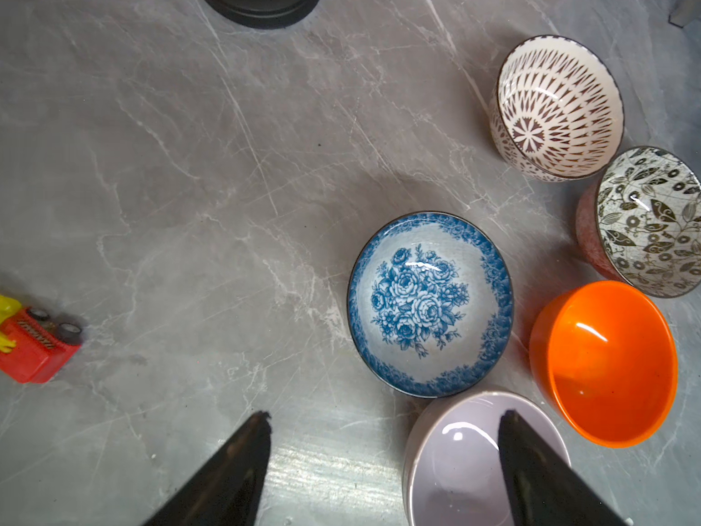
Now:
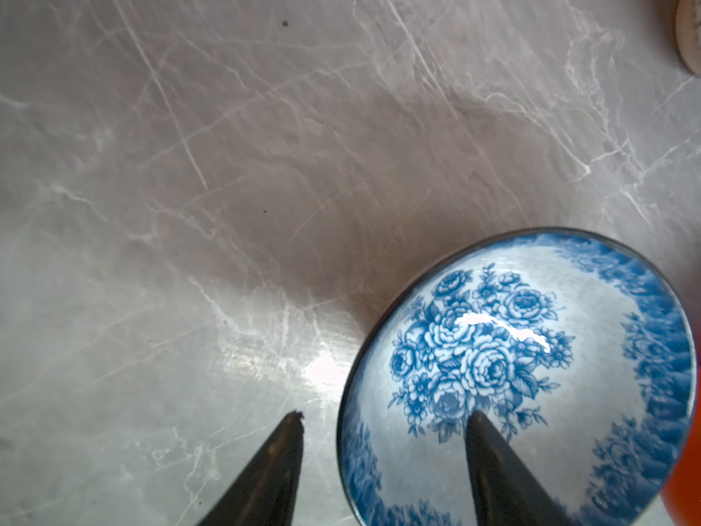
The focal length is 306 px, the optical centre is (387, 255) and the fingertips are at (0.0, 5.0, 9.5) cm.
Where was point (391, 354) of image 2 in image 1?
[371, 294]
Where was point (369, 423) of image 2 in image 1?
[362, 327]
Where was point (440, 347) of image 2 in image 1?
[398, 297]
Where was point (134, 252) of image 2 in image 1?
[237, 246]
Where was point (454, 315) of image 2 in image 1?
[405, 277]
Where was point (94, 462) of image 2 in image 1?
[191, 375]
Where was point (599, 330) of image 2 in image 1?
[476, 275]
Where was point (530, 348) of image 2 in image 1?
[448, 296]
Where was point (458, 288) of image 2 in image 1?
[405, 260]
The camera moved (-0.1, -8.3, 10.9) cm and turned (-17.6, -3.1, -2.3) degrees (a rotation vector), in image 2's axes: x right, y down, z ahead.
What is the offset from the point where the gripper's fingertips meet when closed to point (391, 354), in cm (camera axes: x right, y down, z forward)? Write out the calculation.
Match in image 1: (371, 294)
Lens distortion: small
Without the rotation = (371, 294) rotated by (17.6, 3.1, 2.3) degrees = (388, 199)
Shift in y = 199 - 354 = -155 px
Pixels from centre = 199 - 255 = -56 px
Depth = (focal length * move down - pixels from centre * move ahead) / shift = (306 * (-8.3) - (-56) * 10.9) / (-155) = (-2539.8 - (-610.4)) / (-155) = -1929.4 / (-155) = 12.4 cm
Right of the camera: about 0.2 cm
Down from the camera: about 3.8 cm
From the fingertips = (right, down, depth) - fingertips = (0.2, 3.8, 12.4) - (0.0, 5.0, 9.5) = (0.2, -1.2, 2.9) cm
Between the fingers? no
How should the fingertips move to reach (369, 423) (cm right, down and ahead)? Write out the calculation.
Match in image 1: (362, 327)
Lens distortion: small
Without the rotation = (362, 327) rotated by (17.6, 3.1, 2.3) degrees = (378, 231)
Shift in y = 231 - 423 = -192 px
Pixels from centre = 231 - 255 = -24 px
Depth = (focal length * move down - pixels from centre * move ahead) / shift = (306 * (-8.3) - (-24) * 10.9) / (-192) = (-2539.8 - (-261.6)) / (-192) = -2278.2 / (-192) = 11.9 cm
Right of the camera: about -0.7 cm
Down from the camera: about 6.1 cm
From the fingertips = (right, down, depth) - fingertips = (-0.7, 6.1, 11.9) - (0.0, 5.0, 9.5) = (-0.7, 1.1, 2.4) cm
Between the fingers? no
